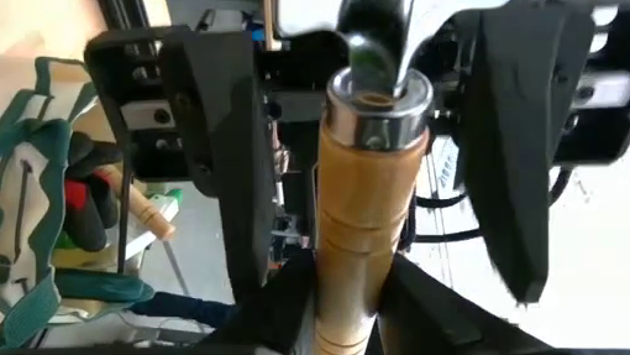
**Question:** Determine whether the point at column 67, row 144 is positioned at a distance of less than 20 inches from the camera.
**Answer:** yes

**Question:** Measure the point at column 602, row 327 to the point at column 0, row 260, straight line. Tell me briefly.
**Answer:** Approximately 145.1 inches.

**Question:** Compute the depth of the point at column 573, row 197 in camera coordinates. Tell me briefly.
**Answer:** Estimated at 127.8 inches.

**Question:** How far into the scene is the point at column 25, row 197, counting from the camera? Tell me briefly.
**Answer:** The point at column 25, row 197 sits about 9.4 inches away.

